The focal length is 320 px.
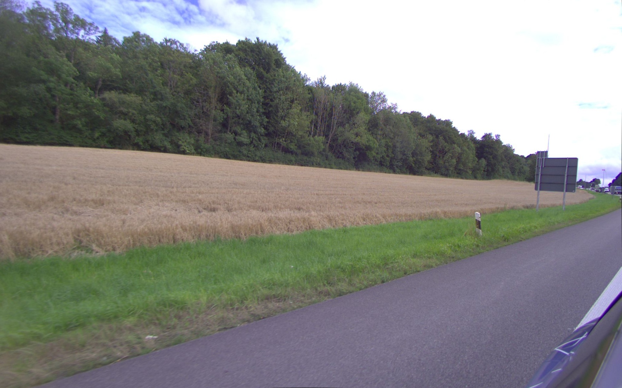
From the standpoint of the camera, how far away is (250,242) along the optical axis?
29.7 feet

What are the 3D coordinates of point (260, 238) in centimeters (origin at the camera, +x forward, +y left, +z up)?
(941, 136, -136)

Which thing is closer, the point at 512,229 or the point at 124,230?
the point at 124,230

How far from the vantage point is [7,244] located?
6261 mm

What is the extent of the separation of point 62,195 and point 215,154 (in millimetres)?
52898

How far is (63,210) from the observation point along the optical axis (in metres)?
9.62

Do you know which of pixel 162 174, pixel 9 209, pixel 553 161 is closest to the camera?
pixel 9 209

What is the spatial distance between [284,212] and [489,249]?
666 centimetres

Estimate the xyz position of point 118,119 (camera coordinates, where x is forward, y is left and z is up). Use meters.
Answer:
(49.48, 28.94, 10.46)

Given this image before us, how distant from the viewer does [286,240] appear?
9.30 meters

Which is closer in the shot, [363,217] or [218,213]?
[218,213]

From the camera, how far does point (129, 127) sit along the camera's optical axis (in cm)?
4854

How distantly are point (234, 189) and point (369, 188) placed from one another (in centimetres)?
1486

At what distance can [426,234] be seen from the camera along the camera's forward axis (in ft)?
34.2

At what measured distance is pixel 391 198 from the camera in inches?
918

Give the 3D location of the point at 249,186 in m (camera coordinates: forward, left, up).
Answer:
(19.95, 3.53, 0.21)

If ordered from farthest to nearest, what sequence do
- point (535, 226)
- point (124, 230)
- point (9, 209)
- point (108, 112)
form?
point (108, 112) > point (535, 226) > point (9, 209) > point (124, 230)

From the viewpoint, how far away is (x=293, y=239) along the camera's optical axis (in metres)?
9.45

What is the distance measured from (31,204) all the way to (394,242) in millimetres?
10554

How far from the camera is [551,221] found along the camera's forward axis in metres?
14.2

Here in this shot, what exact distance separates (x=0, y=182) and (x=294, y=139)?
6686cm

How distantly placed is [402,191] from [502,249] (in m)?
22.6

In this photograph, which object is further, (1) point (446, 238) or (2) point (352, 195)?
(2) point (352, 195)
